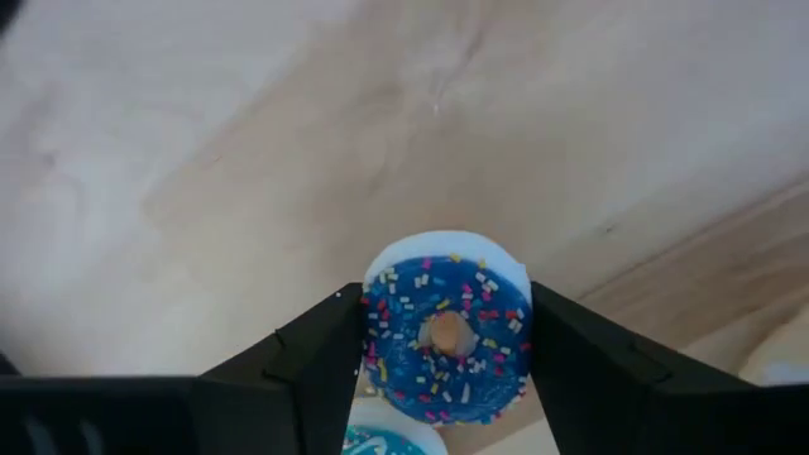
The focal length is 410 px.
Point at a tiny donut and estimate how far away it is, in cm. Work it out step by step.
Pixel: (448, 316)
Edge pixels: (443, 231), (451, 423)
Span in the image = sqrt((451 - 443)^2 + (423 - 231)^2) = 192 px
Physical span: about 4.4 cm
Depth = focal length * physical span / span in the image = 410 * 4.4 / 192 = 9.4 cm
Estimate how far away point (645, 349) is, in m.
0.068
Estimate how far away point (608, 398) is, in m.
0.066
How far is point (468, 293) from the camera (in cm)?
8.9
